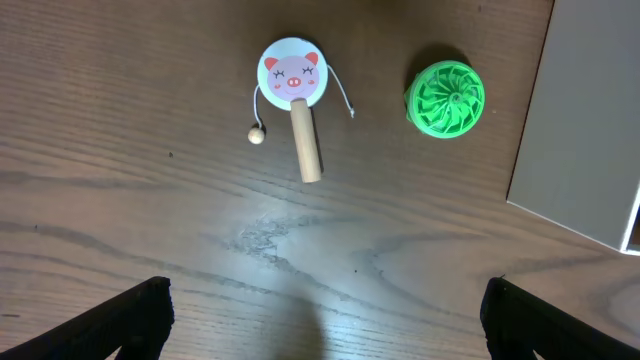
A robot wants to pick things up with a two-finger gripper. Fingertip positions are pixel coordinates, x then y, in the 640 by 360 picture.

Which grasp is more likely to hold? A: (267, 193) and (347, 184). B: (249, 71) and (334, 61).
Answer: B

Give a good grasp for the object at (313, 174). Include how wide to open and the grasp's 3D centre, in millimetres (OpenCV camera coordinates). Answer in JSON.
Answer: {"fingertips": [[274, 137], [333, 125]], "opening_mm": 45, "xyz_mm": [-14, -36, 242]}

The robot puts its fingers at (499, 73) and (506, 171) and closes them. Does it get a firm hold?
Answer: No

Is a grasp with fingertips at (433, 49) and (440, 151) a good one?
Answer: Yes

